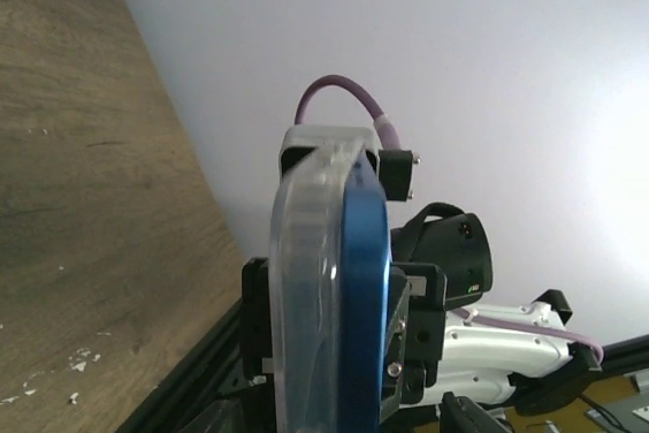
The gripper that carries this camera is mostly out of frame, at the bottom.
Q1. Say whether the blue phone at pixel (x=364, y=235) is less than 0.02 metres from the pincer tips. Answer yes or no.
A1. No.

